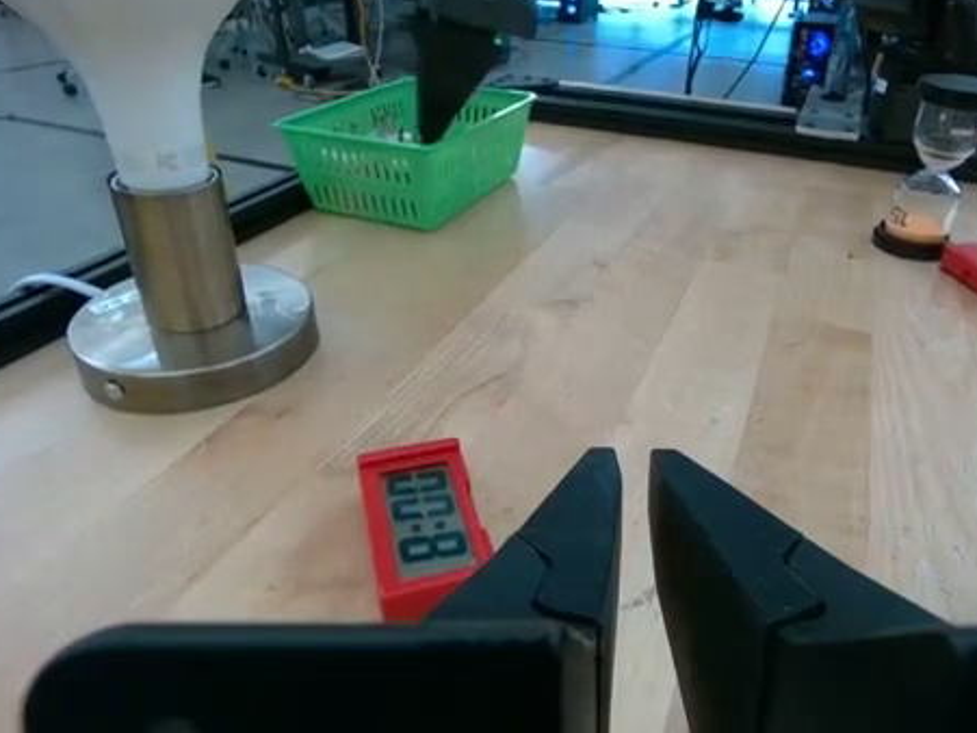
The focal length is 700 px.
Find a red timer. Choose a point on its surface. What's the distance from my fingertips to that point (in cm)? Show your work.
Where the fingertips would meet: pixel (629, 472), depth: about 11.0 cm
Red timer: pixel (432, 541), depth: about 20.8 cm
Ahead = object depth - fingertip depth = 20.8 - 11.0 = 9.8 cm
Right of the fingertips: about -4.9 cm
Down from the fingertips: about 3.8 cm
Straight-line distance = sqrt(ahead^2 + right^2 + down^2) = sqrt(9.8^2 + (-4.9)^2 + 3.8^2) = 11.6 cm
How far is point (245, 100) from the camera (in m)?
3.702
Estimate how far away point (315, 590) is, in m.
0.205
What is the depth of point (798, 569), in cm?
6.8
